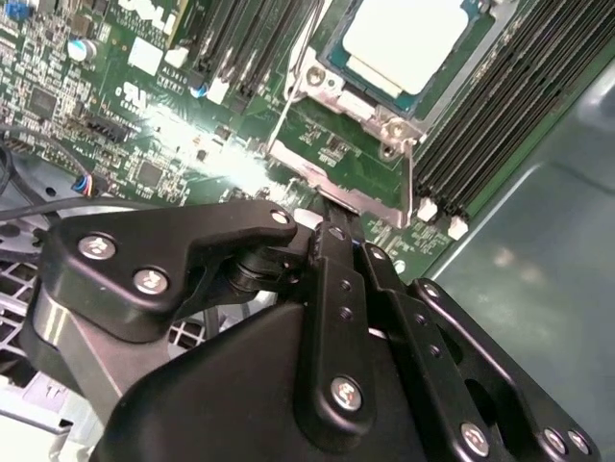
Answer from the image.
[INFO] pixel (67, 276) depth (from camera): 6.3 centimetres
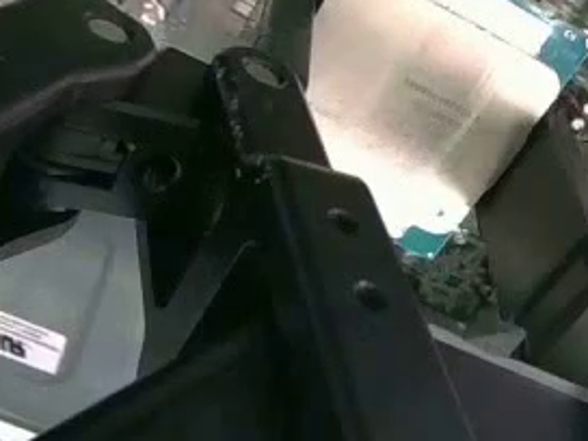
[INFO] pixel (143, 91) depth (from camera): 10.9 centimetres
